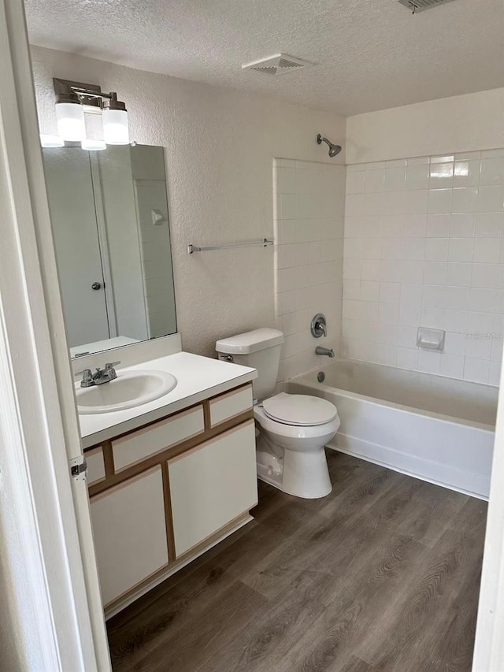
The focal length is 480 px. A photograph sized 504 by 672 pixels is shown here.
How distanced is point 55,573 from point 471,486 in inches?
88.0

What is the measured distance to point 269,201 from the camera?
295 centimetres

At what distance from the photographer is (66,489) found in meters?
1.09

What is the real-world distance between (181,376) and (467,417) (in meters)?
2.05

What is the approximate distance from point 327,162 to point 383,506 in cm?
227

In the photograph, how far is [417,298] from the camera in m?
3.31

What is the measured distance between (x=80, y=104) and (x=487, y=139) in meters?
2.31

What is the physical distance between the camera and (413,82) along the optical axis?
2.56m

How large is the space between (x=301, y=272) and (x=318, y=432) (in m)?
1.21

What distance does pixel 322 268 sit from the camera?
136 inches

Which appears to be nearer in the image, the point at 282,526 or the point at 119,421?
the point at 119,421

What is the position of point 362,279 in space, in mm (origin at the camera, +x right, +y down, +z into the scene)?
(836, -428, 3590)

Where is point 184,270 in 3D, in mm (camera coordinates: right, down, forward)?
(-354, -344, 2502)

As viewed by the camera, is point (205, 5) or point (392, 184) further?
point (392, 184)

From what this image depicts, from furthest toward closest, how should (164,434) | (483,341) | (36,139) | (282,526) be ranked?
(483,341) → (282,526) → (164,434) → (36,139)

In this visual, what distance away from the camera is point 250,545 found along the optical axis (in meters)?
2.25

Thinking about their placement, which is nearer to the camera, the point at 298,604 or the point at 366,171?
the point at 298,604

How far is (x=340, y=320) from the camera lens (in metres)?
3.75

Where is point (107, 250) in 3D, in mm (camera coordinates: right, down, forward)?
(-668, -397, 2195)

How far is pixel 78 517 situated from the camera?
3.72 feet

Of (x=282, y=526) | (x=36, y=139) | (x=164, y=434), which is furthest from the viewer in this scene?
(x=282, y=526)

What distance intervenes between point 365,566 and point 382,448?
949mm

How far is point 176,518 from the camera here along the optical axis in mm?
1954
